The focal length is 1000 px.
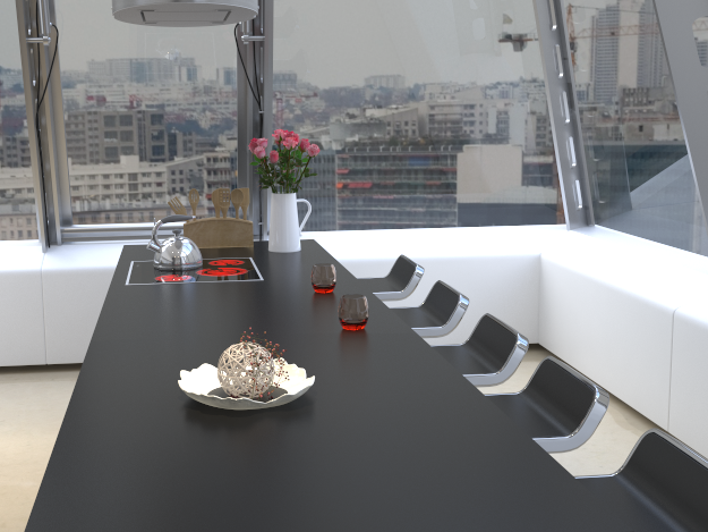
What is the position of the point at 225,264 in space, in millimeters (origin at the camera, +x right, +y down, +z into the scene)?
(-578, -5, 4510)

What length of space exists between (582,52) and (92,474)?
4.88 m

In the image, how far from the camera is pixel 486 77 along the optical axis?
6370 millimetres

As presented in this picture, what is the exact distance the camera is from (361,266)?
6.18 meters

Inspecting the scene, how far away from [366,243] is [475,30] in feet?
4.82

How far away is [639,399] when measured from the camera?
5003mm

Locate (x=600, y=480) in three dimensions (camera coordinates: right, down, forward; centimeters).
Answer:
(54, 47, 223)

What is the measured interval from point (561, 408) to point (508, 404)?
0.18 m

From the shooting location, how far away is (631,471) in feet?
7.30

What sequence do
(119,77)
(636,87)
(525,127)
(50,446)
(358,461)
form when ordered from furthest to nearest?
(525,127) > (119,77) > (636,87) > (50,446) > (358,461)

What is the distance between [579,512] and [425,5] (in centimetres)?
478

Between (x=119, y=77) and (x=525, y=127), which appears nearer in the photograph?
(x=119, y=77)

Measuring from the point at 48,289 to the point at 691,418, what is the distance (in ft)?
11.8

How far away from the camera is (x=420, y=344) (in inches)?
118

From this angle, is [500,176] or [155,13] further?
[500,176]

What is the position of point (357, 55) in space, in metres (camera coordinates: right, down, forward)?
(0.02, -1.29, 6.16)

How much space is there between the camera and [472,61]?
6.31 m

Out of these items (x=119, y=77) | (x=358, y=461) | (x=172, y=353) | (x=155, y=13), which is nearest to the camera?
(x=358, y=461)

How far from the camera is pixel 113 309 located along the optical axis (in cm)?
353

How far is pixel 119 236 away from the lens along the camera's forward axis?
20.5 feet

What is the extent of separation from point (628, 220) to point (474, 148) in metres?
1.06

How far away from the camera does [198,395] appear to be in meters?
2.34

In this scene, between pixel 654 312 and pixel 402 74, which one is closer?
pixel 654 312
